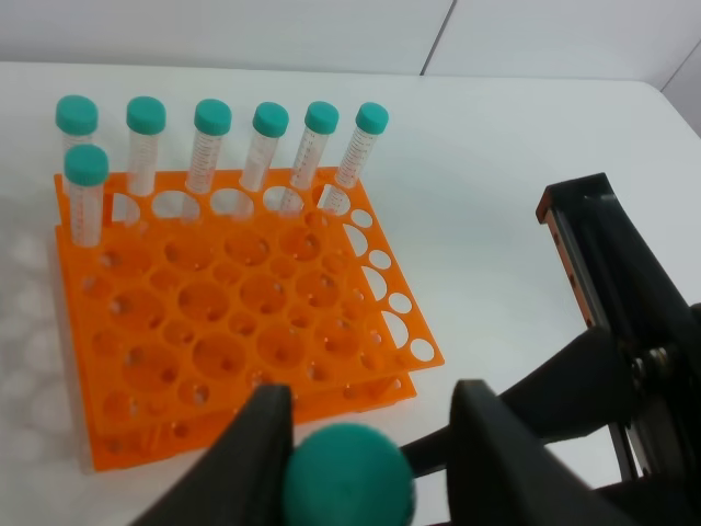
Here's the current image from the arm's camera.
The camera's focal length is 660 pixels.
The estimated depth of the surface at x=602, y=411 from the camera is 17.6 centimetres.
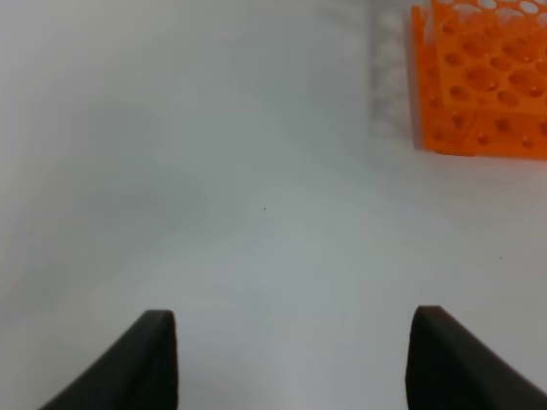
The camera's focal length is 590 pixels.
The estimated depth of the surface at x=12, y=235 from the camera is 39.7 centimetres.
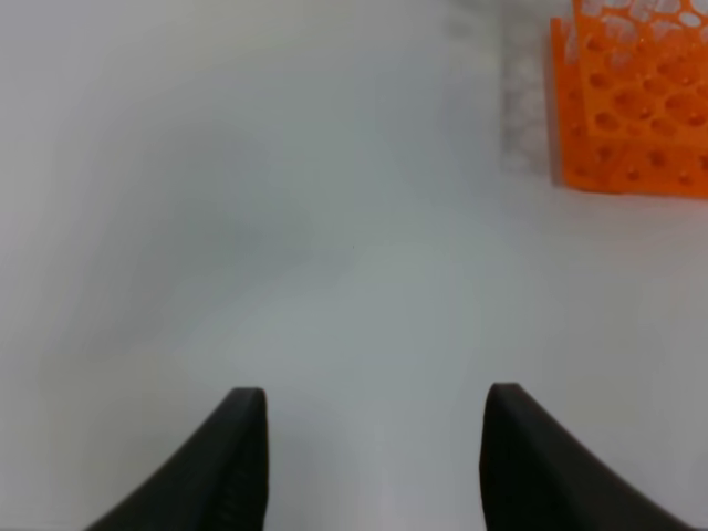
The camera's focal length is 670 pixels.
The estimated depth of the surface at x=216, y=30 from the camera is 52.5 centimetres.
